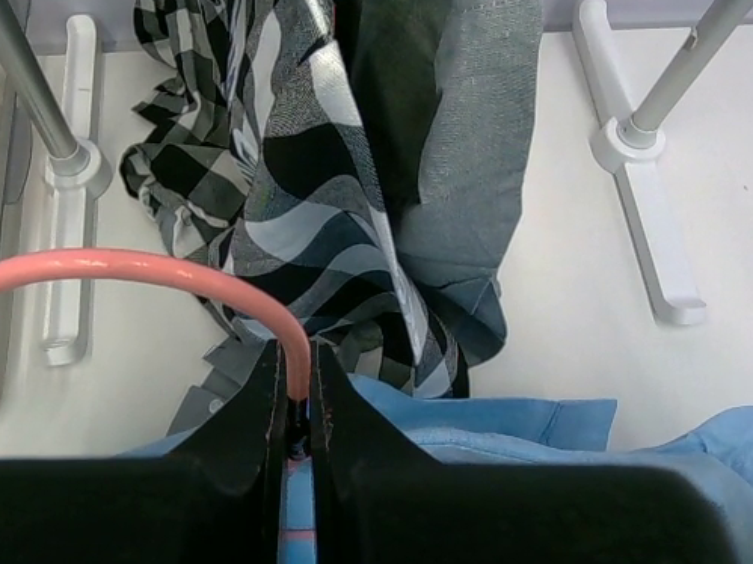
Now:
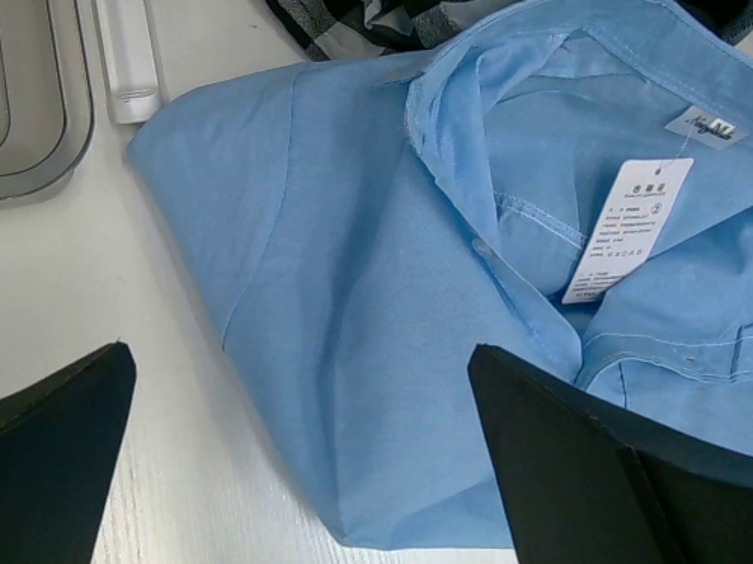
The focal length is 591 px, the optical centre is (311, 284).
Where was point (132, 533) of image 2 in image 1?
out of view
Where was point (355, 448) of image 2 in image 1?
out of view
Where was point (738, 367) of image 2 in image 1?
out of view
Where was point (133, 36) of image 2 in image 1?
[68, 297]
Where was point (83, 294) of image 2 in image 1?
out of view
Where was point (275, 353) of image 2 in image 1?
out of view
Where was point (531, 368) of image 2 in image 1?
on the gripper
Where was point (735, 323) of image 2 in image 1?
out of view
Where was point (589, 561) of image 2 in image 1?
on the gripper
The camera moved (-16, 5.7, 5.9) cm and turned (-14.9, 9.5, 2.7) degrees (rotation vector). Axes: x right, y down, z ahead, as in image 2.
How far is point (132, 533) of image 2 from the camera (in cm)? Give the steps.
Match in image 1: out of view, so can't triangulate
Depth by eye ≈ 32.4 cm
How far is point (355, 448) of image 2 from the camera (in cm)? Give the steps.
Match in image 1: out of view, so can't triangulate
Depth by eye ≈ 28.4 cm
